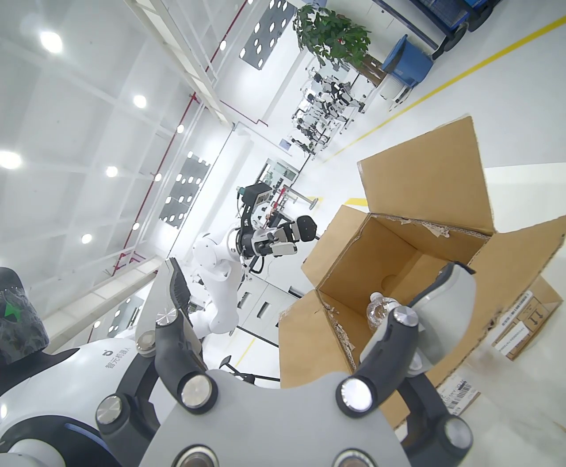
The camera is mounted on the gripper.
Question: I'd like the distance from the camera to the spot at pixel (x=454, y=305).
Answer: 0.07 meters

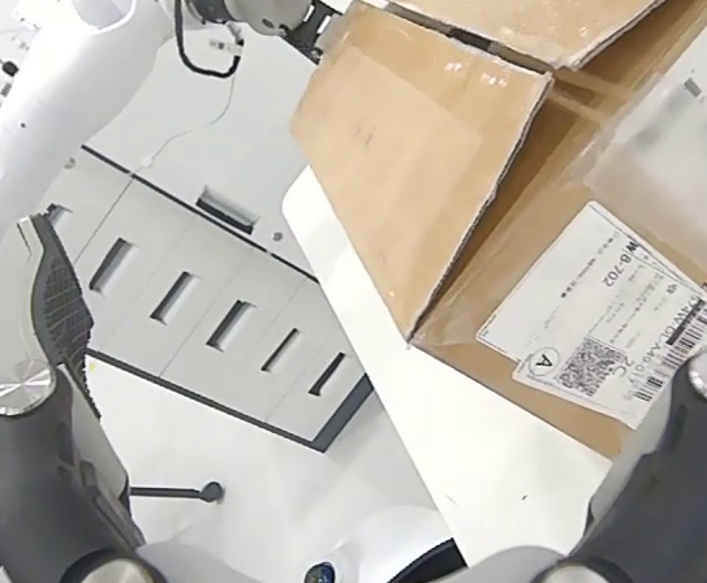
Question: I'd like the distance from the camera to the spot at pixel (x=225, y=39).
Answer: 0.56 meters

